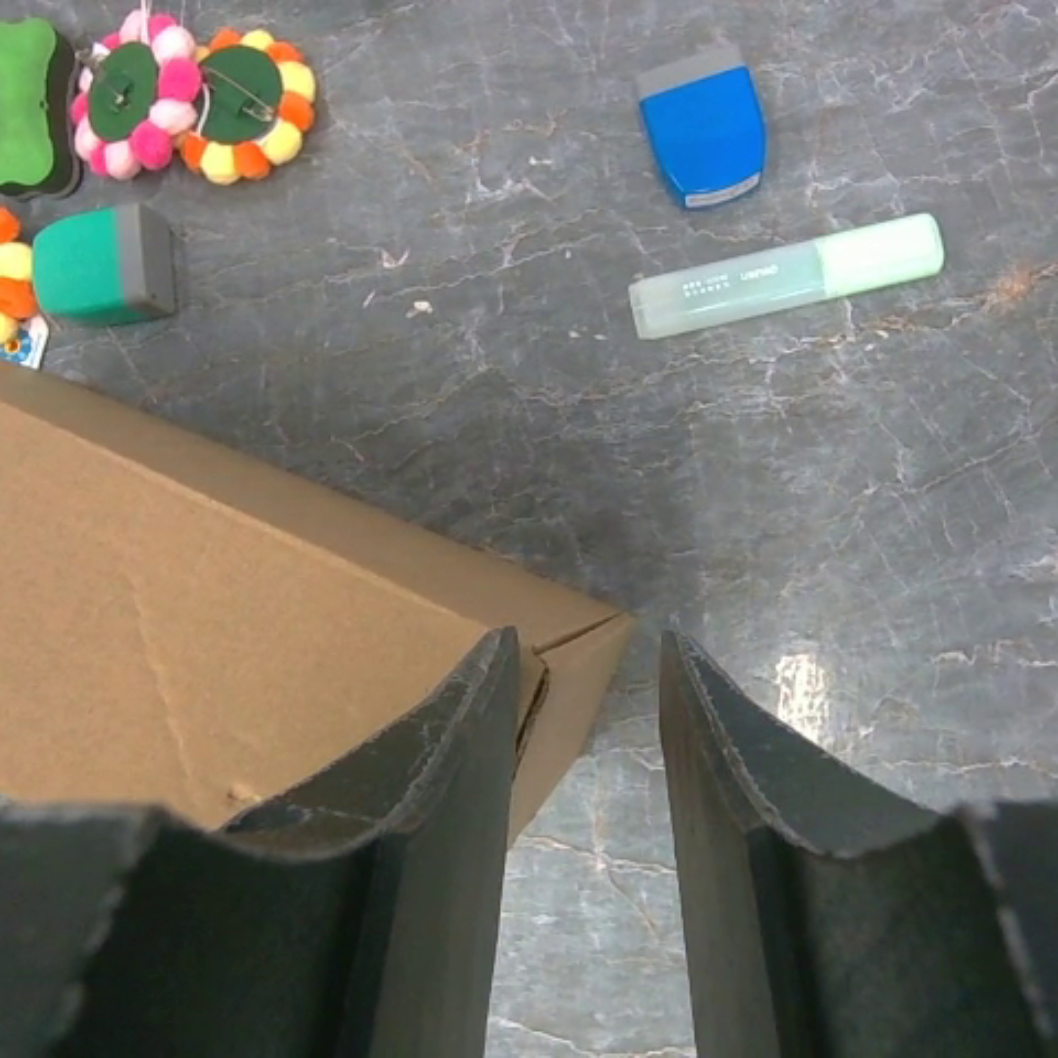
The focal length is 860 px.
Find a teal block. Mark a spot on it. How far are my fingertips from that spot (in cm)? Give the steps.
Where the fingertips would meet: at (589, 651), depth ≈ 14.9 cm
Teal block: at (102, 274), depth ≈ 34.7 cm
Forward = object depth − fingertip depth = 34.7 − 14.9 = 19.8 cm
Right of the fingertips ≈ -20.1 cm
Down from the fingertips ≈ -12.5 cm
Distance = √(forward² + right² + down²) = √(19.8² + (-20.1)² + (-12.5)²) = 30.9 cm
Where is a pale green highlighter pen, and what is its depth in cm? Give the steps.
Pixel: (895, 252)
Opposite edges: (633, 314), (942, 240)
Apparent size = √((942 − 633)² + (314 − 240)²) = 318 px
Actual size ≈ 11.6 cm
Depth = focal length × actual size ÷ apparent size = 860 × 11.6 ÷ 318 = 31.4 cm
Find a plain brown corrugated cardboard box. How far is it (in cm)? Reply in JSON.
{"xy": [146, 616], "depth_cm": 16.1}
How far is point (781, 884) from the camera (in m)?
0.055
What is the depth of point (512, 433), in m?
0.345
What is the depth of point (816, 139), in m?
0.338
